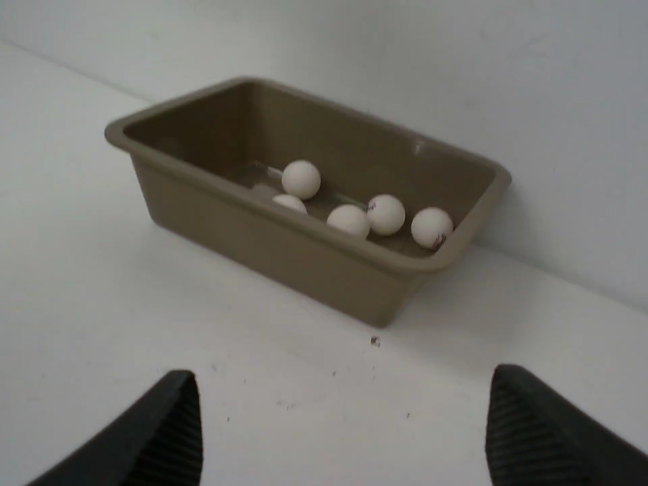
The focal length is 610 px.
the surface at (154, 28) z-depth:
725mm
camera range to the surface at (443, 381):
455mm
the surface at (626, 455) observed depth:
82mm
